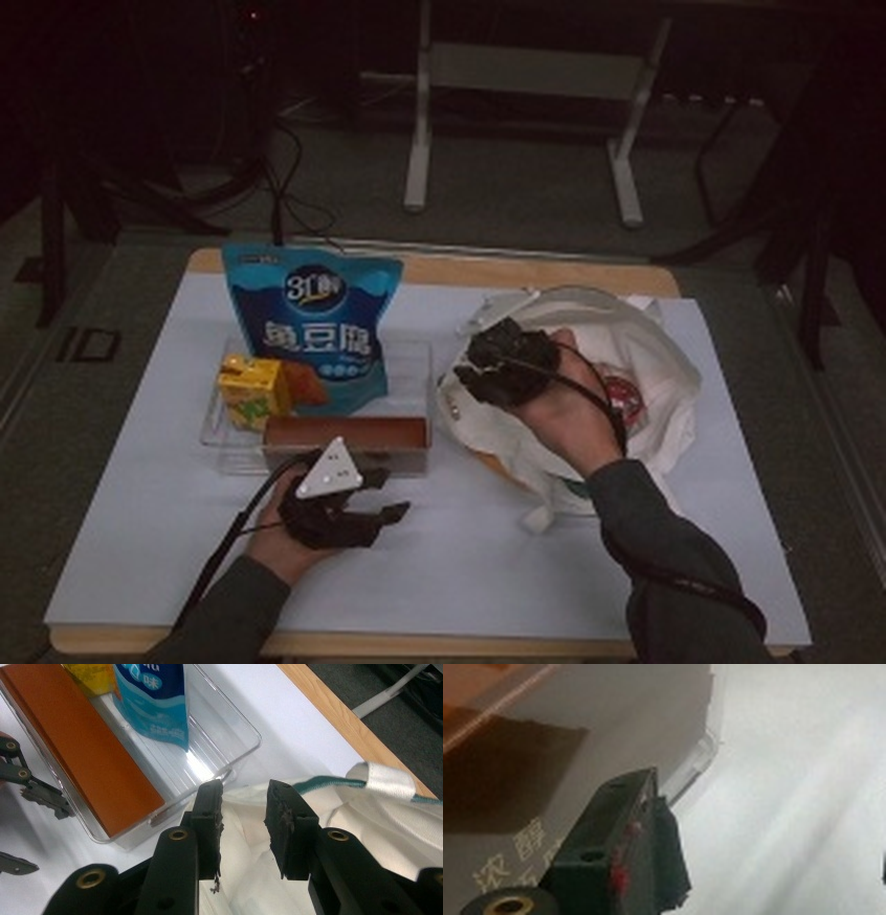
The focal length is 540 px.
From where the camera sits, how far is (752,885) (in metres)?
0.13

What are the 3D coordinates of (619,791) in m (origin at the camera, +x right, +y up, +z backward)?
(-0.007, 0.000, -0.086)

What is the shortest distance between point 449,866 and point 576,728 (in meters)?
0.03

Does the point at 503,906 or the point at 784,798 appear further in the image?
the point at 784,798

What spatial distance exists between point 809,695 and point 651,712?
0.08m

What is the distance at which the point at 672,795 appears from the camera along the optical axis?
0.464 ft

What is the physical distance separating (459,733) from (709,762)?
0.09m

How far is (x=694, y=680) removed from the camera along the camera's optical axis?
0.403 ft

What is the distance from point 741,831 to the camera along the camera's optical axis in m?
0.14

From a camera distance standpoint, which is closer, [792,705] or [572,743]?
[572,743]

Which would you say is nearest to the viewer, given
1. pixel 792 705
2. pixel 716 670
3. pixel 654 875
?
pixel 654 875

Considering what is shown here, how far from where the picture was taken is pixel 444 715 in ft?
0.25

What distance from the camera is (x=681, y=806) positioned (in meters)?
0.14

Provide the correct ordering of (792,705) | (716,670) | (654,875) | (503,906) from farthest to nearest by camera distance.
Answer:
1. (792,705)
2. (716,670)
3. (654,875)
4. (503,906)

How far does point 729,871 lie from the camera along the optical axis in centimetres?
13.1

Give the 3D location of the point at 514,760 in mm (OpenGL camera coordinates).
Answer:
(-23, 4, -86)

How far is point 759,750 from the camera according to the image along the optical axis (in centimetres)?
15.6

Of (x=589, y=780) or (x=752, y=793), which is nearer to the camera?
(x=589, y=780)

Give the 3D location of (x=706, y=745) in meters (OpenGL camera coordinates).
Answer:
(0.012, 0.012, -0.146)

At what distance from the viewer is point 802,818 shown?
14.1 centimetres

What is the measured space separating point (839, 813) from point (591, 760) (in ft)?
0.24

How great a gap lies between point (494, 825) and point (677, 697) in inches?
1.98

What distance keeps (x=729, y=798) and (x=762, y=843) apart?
0.054ft
